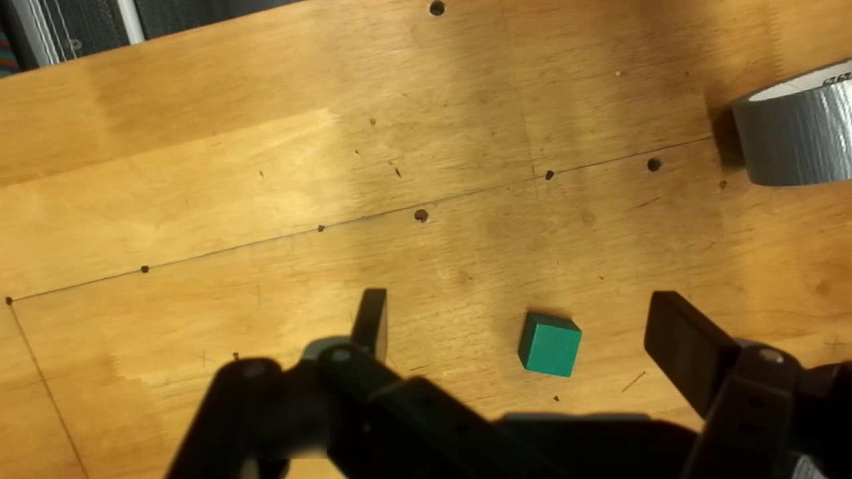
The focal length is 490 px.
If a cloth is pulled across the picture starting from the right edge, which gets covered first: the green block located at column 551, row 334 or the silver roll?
the silver roll

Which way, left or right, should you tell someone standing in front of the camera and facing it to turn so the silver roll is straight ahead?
left

